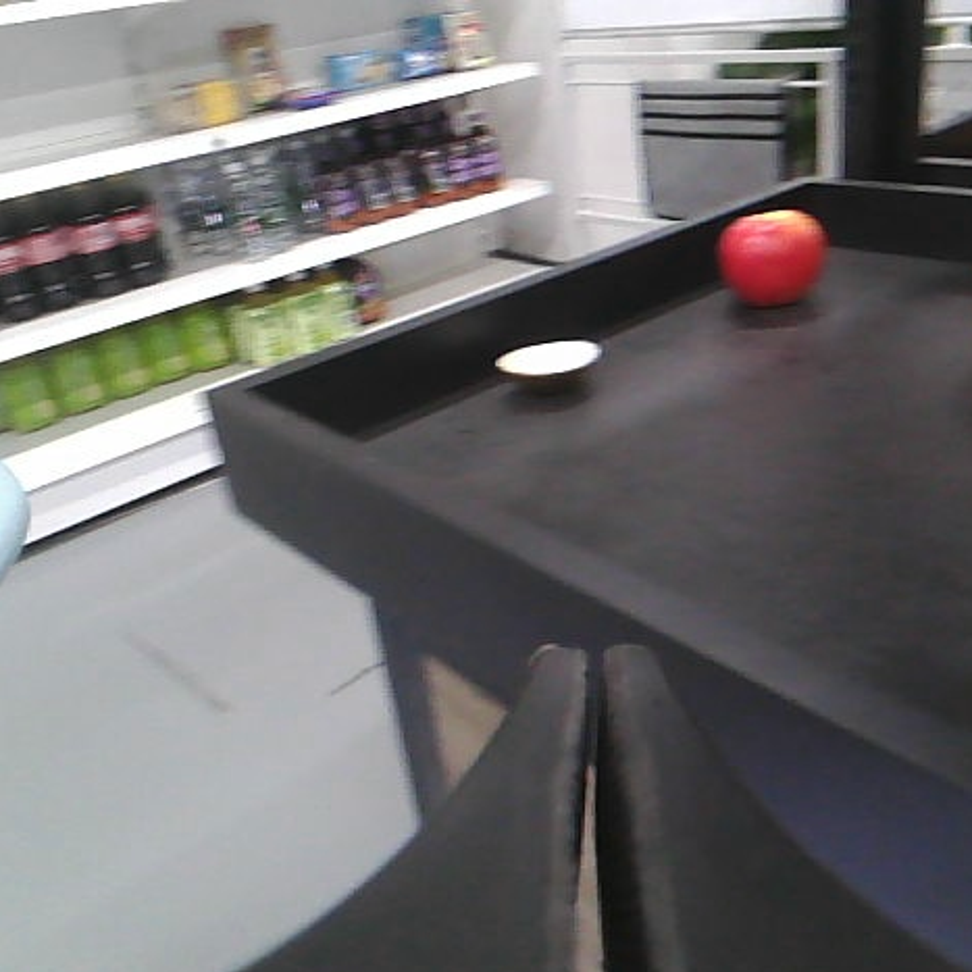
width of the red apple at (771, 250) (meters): 0.098
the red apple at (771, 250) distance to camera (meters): 0.966
